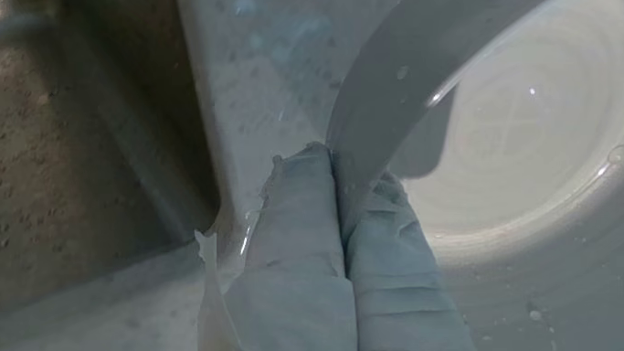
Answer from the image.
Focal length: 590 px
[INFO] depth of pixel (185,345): 7.8 inches
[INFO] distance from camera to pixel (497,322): 7.3 inches
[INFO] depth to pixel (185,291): 7.5 inches
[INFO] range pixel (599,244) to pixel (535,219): 0.8 inches
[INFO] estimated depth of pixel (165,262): 7.2 inches
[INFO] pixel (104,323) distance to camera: 7.1 inches
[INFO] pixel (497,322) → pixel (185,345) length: 4.1 inches
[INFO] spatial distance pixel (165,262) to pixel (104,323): 1.1 inches
